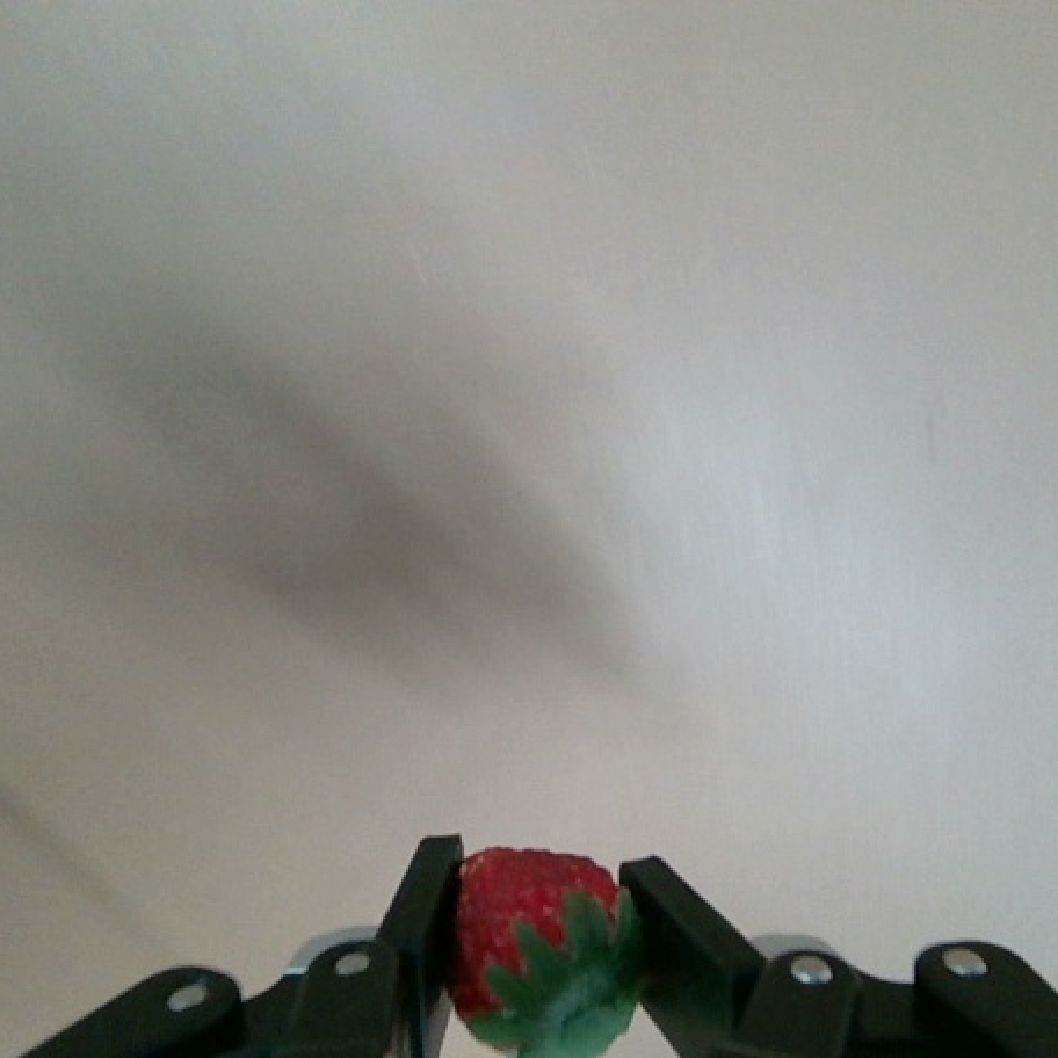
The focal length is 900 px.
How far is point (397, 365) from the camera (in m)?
0.241
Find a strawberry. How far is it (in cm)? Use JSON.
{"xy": [546, 961], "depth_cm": 12.9}
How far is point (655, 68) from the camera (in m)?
0.233
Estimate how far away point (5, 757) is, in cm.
25.2
